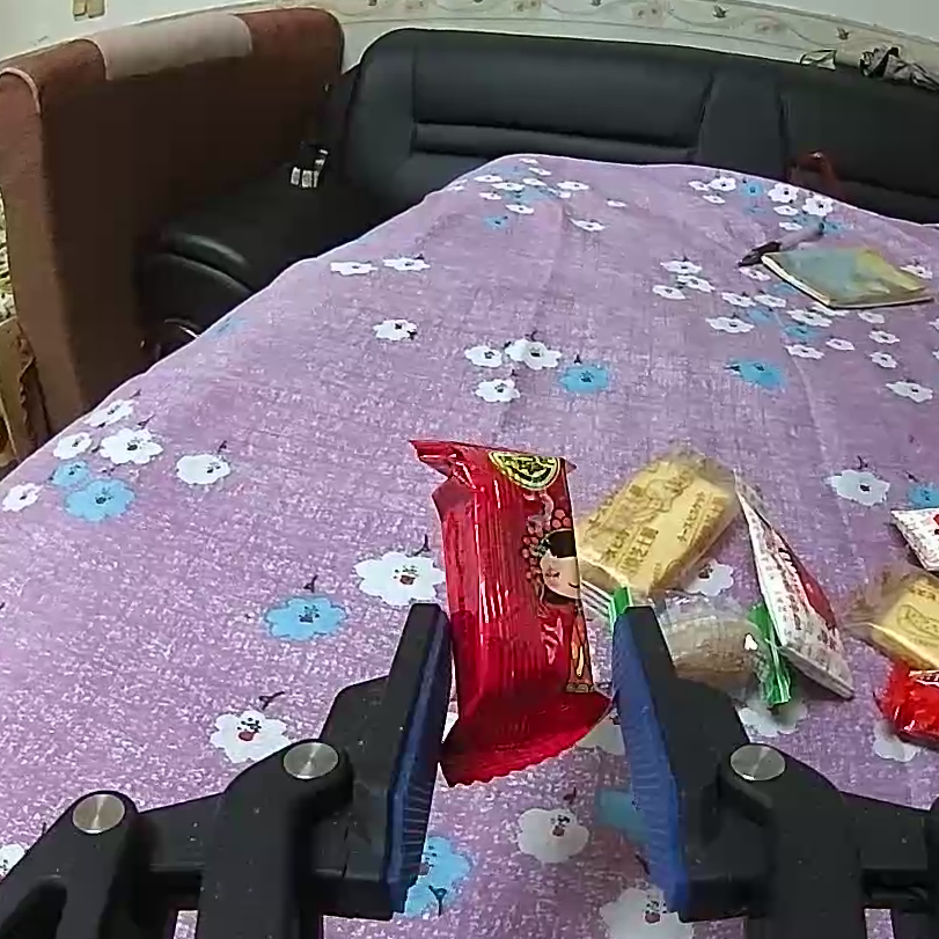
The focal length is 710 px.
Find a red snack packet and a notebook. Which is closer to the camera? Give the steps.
Red snack packet: pixel (528, 699), depth ≈ 11.0 cm
Notebook: pixel (837, 276), depth ≈ 46.1 cm
Comparison: 11.0 < 46.1
Closer to the camera: red snack packet
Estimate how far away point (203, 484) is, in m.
0.247
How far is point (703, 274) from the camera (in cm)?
45.7
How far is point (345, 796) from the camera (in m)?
0.074
